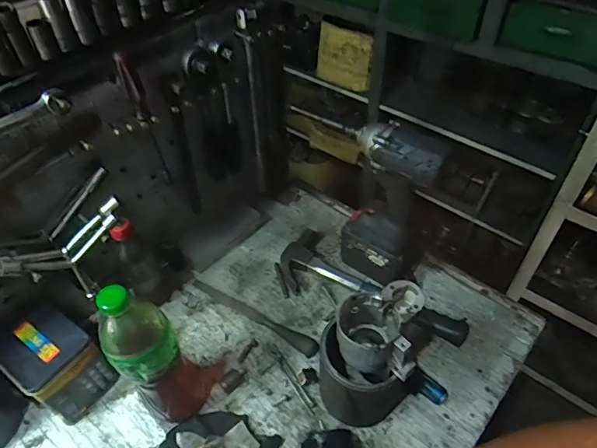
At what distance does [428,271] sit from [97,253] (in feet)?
1.859

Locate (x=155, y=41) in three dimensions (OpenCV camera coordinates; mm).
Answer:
(-190, -242, 589)

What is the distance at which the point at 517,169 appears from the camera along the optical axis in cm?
143.2

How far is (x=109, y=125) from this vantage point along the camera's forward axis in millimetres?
601

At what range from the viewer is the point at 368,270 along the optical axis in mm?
791

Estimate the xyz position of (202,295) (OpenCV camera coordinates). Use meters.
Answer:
(-0.168, 0.126, 0.777)

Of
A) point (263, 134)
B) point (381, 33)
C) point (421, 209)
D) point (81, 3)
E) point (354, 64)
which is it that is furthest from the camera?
point (421, 209)

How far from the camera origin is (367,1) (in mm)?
1315

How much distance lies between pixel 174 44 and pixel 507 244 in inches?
53.26

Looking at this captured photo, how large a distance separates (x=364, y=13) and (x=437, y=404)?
3.854ft

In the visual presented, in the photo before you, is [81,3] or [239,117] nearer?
[81,3]

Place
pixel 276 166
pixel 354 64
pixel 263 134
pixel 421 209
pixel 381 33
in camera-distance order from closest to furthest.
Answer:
pixel 263 134, pixel 276 166, pixel 381 33, pixel 354 64, pixel 421 209

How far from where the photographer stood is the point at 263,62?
0.741m

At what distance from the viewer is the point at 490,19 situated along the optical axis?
3.746 feet

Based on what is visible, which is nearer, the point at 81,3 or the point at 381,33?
the point at 81,3

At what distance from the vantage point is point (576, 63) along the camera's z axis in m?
1.085

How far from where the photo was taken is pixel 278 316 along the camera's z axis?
747mm

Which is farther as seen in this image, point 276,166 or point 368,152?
point 276,166

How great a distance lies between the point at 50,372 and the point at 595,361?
1.513 meters

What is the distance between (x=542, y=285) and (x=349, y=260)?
0.751m

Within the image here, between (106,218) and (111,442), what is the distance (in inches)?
12.52

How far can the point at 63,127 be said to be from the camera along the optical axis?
550mm

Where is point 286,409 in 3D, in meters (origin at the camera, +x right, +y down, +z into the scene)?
(-0.017, 0.268, 0.641)
